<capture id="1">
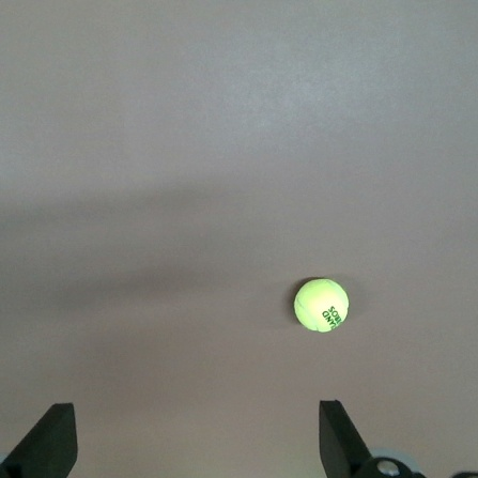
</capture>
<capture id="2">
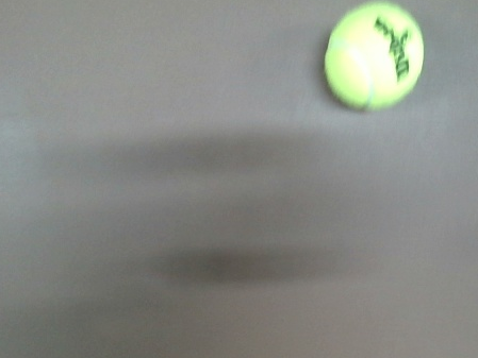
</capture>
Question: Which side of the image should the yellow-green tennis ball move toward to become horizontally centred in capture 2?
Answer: Left

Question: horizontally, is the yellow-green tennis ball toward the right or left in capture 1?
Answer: Right

